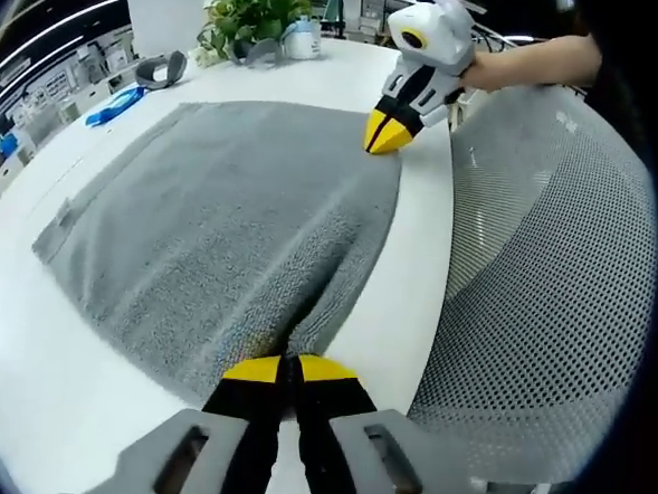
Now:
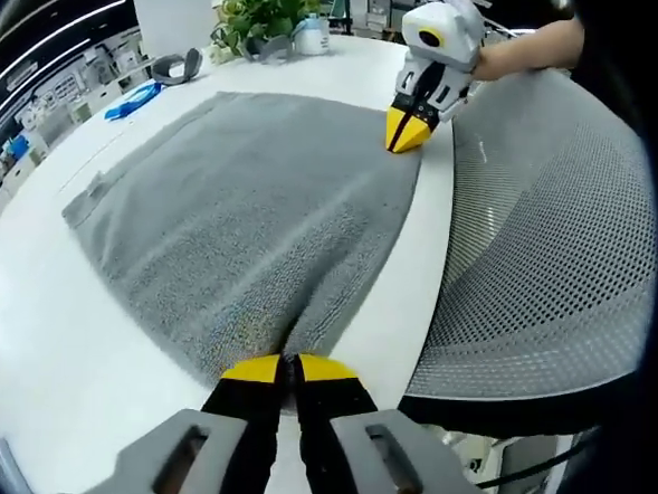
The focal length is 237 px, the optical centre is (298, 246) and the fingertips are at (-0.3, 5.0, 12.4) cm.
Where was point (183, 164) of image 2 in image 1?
[156, 183]
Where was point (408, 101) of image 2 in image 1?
[392, 103]
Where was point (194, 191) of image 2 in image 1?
[174, 211]
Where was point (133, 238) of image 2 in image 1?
[114, 270]
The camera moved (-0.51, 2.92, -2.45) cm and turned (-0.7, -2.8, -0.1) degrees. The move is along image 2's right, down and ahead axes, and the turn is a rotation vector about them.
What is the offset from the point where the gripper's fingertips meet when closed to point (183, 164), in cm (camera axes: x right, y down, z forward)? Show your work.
Same point in image 1: (156, 183)
Lens distortion: too large to triangulate
Depth ≈ 23.3 cm
Right of the camera ≈ -12.9 cm
Down from the camera ≈ -9.2 cm
Offset = (right, down, depth) - fingertips = (-12.9, -9.2, 23.3) - (-0.3, 5.0, 12.4) = (-12.6, -14.2, 10.9) cm
Between the fingers? no
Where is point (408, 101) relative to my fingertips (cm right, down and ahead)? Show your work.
Same point in image 1: (392, 103)
Lens distortion: too large to triangulate
Depth ≈ 19.8 cm
Right of the camera ≈ 11.8 cm
Down from the camera ≈ -15.6 cm
Offset = (right, down, depth) - fingertips = (11.8, -15.6, 19.8) - (-0.3, 5.0, 12.4) = (12.1, -20.6, 7.4) cm
Between the fingers? no
